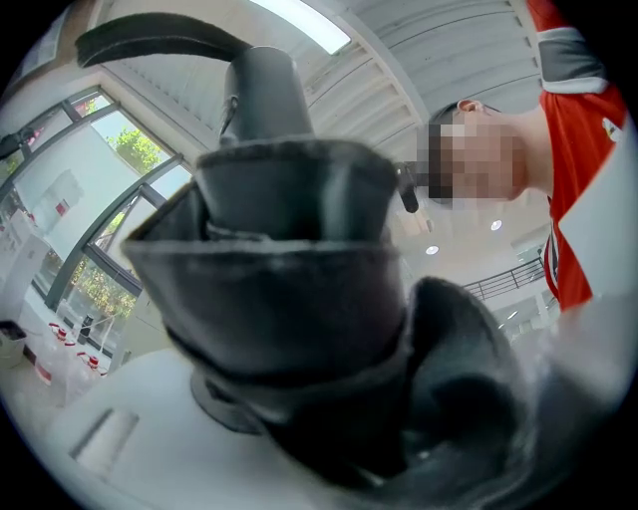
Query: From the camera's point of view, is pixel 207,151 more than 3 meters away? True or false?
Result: false
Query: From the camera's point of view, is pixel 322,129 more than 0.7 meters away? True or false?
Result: true
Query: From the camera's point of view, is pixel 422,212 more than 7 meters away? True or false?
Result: false
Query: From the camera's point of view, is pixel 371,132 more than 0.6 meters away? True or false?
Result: true
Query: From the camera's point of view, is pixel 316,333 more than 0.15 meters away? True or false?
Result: false
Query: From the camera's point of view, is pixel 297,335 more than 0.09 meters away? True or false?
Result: false
